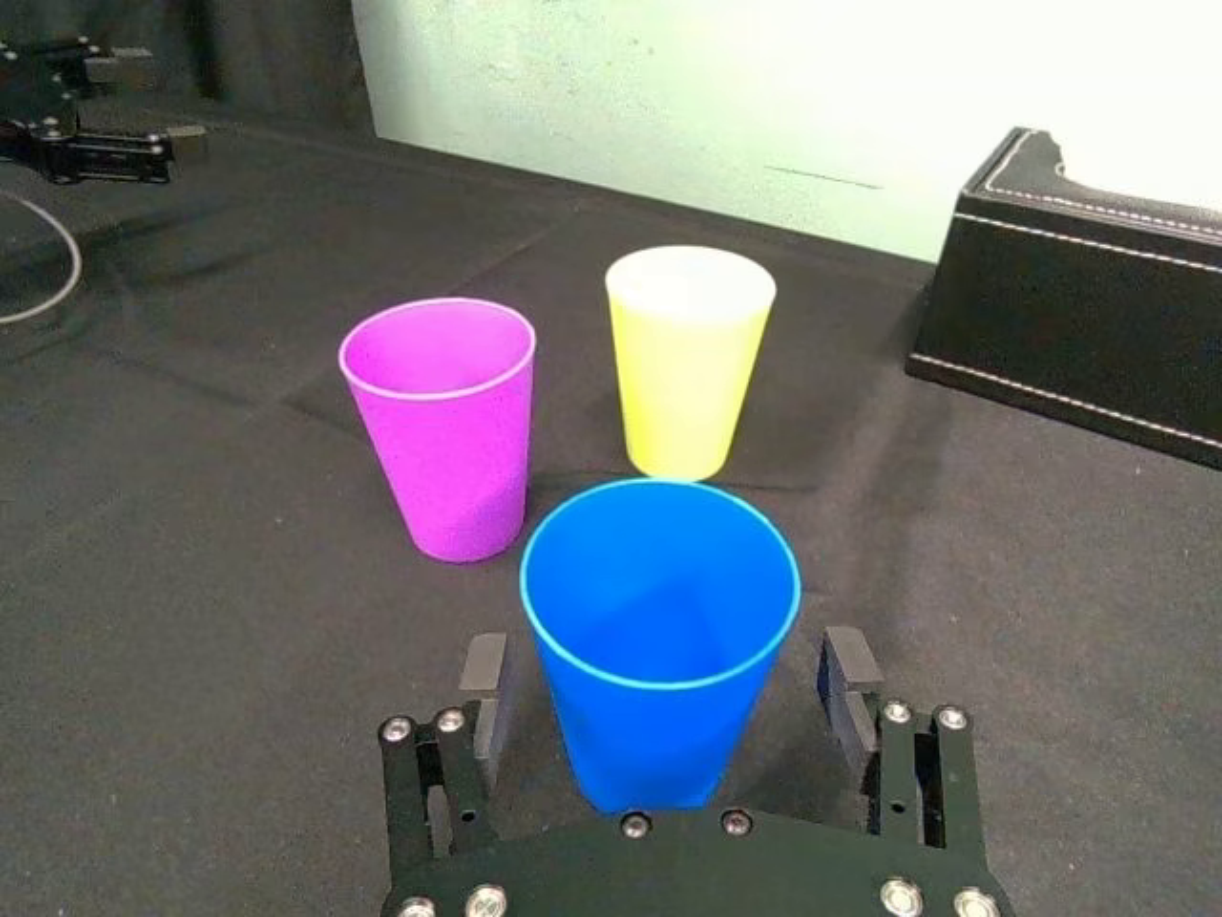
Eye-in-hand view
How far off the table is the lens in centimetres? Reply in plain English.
The camera is 20.9 cm above the table.
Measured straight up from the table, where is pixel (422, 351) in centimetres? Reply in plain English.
Relative to the table, the height of pixel (422, 351) is 6.4 cm.
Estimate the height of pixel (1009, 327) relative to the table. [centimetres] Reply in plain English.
Relative to the table, the height of pixel (1009, 327) is 4.1 cm.
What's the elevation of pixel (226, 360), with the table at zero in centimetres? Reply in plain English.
Relative to the table, the height of pixel (226, 360) is 0.0 cm.
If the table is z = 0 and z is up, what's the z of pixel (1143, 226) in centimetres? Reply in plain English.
Pixel (1143, 226) is 9.6 cm above the table.
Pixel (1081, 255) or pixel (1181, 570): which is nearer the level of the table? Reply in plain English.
Of pixel (1081, 255) and pixel (1181, 570), pixel (1181, 570) is lower.
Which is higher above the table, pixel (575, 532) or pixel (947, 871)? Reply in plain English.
The one that's higher is pixel (947, 871).
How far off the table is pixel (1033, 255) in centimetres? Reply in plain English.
Measured up from the table, pixel (1033, 255) is at 7.6 cm.
